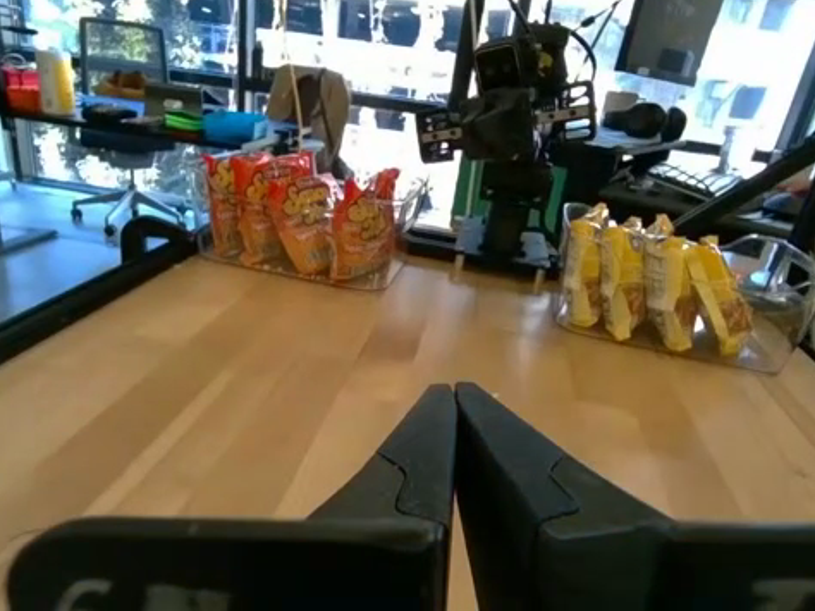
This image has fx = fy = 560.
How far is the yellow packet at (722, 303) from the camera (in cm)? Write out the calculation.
Real span ≈ 11.3 cm
Opposite edges: (695, 246), (742, 345)
Apparent span = sqrt((742 - 695)^2 + (345 - 246)^2) = 110 px
Distance = focal length * real span / apparent span = 560 * 11.3 / 110 = 57.5 cm
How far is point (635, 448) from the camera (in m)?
0.416
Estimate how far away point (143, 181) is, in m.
3.395
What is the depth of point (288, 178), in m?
0.639
